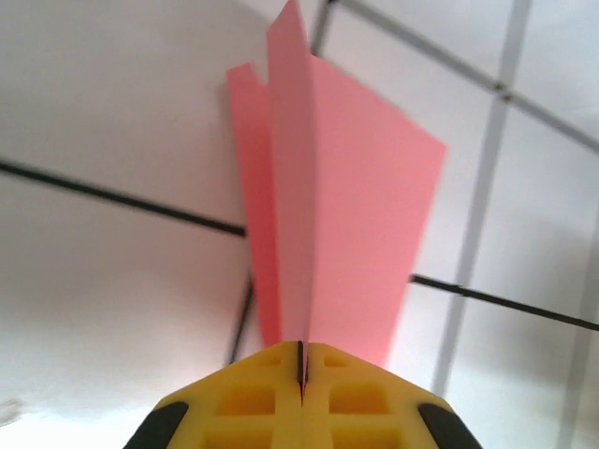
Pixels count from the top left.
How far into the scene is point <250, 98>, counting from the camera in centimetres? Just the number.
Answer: 13
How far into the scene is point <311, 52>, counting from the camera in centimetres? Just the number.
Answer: 14
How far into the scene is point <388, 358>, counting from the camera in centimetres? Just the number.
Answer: 16
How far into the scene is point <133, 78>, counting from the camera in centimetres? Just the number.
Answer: 12
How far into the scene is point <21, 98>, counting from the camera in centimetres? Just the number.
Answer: 11
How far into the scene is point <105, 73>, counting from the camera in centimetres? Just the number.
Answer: 12
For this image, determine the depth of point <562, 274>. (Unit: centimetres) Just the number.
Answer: 20
